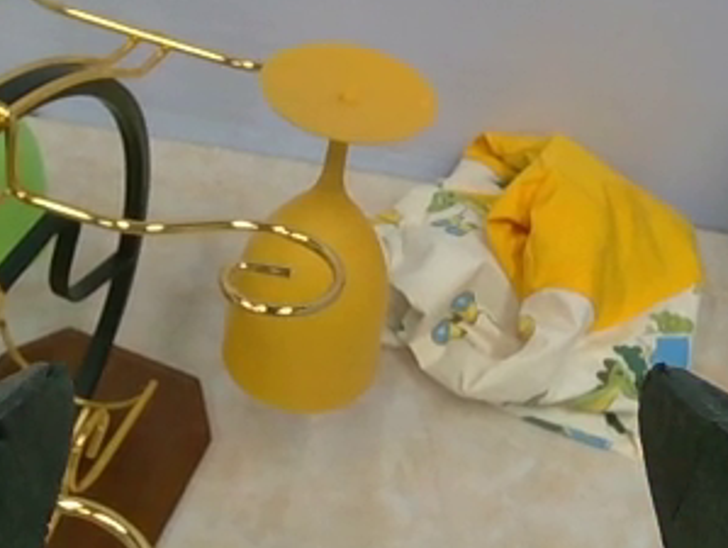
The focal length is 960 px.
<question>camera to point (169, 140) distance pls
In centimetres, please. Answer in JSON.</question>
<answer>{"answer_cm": 74.9}</answer>
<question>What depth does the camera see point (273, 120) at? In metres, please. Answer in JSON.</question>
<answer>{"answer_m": 0.763}</answer>
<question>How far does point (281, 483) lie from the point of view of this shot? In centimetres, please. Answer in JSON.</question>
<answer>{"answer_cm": 56.5}</answer>
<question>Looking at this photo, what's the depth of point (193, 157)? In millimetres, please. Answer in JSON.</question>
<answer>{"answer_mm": 740}</answer>
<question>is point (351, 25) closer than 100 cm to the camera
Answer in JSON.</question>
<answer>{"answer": true}</answer>
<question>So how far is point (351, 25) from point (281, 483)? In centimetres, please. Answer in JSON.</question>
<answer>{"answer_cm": 33.9}</answer>
